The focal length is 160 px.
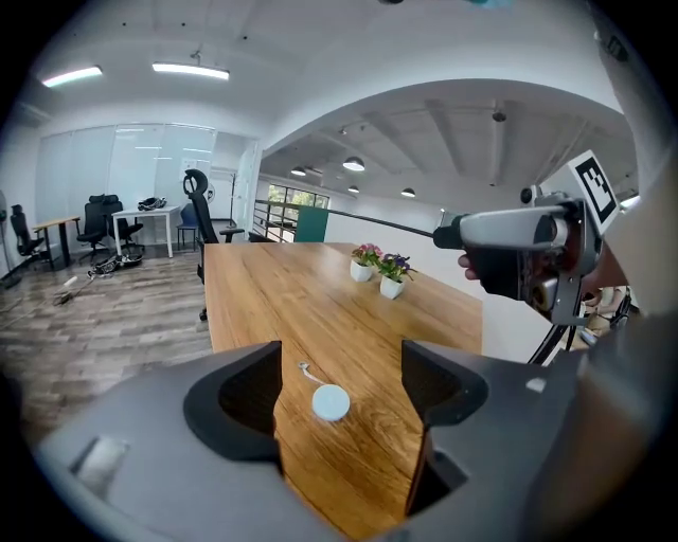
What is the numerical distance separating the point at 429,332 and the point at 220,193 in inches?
257.05

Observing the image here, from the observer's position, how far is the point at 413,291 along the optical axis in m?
0.622

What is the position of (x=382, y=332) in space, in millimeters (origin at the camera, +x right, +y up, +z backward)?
(95, -156, -352)

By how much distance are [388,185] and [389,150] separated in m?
2.355

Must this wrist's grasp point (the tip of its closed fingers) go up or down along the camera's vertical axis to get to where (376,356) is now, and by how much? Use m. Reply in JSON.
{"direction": "down", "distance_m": 0.121}

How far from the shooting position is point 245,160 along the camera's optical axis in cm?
343.0

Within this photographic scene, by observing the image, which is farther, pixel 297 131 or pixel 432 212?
pixel 432 212

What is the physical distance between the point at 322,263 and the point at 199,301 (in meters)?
1.437

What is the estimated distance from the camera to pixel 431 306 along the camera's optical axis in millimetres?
525

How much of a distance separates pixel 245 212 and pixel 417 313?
408.9 centimetres

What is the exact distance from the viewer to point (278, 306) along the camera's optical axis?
36.2cm

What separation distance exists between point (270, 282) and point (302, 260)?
0.802 ft

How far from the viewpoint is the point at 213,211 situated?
14.717 feet

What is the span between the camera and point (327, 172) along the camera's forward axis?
599.9 centimetres

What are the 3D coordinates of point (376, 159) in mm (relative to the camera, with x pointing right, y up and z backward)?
(1303, 4089, -5361)

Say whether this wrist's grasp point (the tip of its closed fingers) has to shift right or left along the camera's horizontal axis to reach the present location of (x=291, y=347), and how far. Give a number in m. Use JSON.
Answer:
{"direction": "left", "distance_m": 0.098}

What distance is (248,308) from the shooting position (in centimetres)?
32.5

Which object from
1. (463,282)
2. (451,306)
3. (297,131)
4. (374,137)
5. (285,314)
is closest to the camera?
(285,314)

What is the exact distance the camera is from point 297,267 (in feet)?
1.992

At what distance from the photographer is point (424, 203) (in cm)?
603.0

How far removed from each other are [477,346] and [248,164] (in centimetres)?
471.9

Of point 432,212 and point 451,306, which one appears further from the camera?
point 432,212

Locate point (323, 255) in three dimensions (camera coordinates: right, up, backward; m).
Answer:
(-0.096, 0.056, -0.817)

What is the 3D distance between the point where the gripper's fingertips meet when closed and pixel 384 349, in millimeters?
238

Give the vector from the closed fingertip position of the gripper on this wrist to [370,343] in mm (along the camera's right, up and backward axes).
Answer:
(50, -109, -203)

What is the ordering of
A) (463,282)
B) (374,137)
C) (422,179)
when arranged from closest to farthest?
(463,282) → (374,137) → (422,179)

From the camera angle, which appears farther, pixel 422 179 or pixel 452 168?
pixel 422 179
